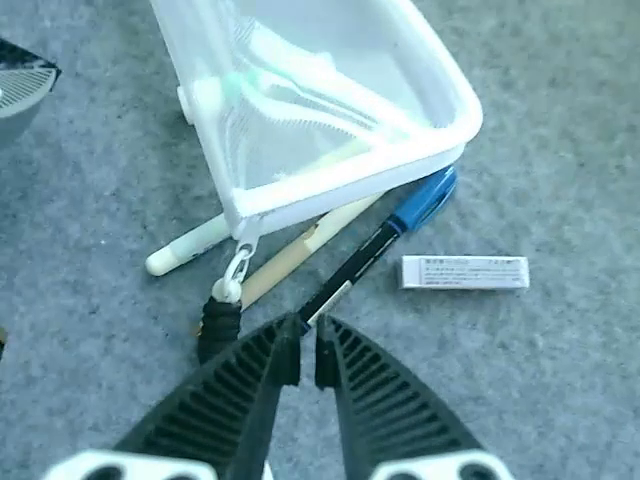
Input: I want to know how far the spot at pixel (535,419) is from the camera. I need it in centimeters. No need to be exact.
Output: approximately 21 cm
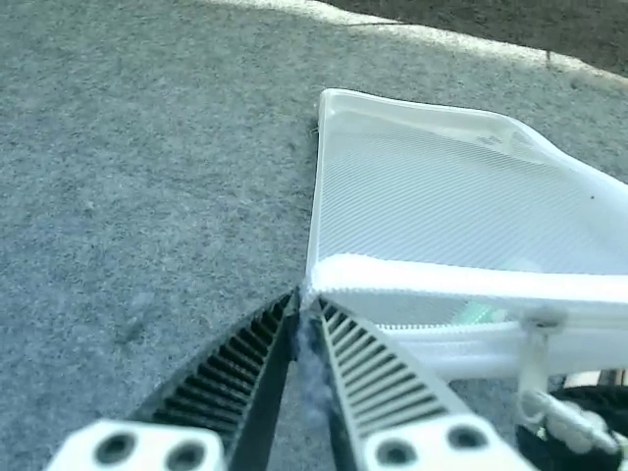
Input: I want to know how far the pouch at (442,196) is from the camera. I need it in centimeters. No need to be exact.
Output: approximately 26 cm
